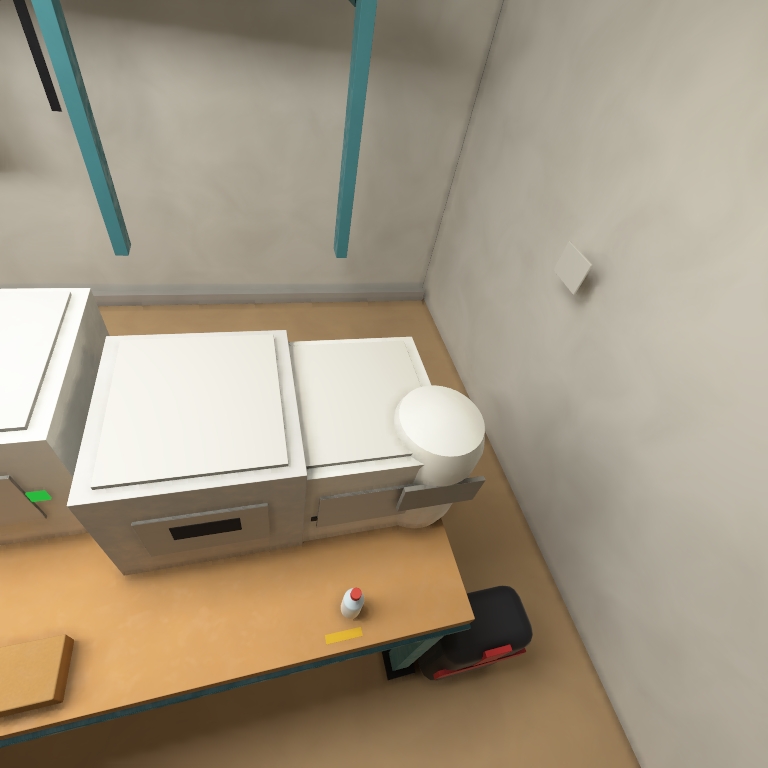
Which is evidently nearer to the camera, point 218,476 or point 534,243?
point 218,476

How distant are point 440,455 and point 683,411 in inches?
36.55

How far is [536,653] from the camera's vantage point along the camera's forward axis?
194.3 cm

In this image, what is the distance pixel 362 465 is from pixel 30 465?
74.1 cm

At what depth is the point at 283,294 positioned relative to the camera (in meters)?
3.17

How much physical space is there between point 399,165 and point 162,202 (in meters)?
1.46

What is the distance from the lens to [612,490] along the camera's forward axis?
177.1 cm

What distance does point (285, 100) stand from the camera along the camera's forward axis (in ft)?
7.70

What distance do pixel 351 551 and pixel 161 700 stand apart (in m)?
0.58

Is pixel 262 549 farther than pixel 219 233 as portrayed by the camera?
No

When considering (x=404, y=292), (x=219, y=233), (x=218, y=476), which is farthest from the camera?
(x=404, y=292)

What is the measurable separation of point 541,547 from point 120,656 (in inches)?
74.79

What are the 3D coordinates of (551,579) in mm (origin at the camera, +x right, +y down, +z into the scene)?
(840, 981, 2179)

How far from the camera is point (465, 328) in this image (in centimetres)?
289.6

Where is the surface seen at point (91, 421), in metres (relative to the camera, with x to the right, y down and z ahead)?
(-0.675, 0.087, 1.002)

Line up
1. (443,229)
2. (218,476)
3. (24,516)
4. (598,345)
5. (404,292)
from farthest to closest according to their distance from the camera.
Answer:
(404,292)
(443,229)
(598,345)
(24,516)
(218,476)

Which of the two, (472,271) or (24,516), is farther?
(472,271)

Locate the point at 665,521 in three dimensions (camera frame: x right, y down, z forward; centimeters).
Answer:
(100.1, 48.9, 154.5)

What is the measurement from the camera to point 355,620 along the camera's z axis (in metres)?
1.20

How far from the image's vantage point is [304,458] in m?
1.03

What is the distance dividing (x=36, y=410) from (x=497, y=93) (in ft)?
8.37

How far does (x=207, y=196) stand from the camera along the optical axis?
262.6 cm

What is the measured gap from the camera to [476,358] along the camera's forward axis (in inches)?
109.48
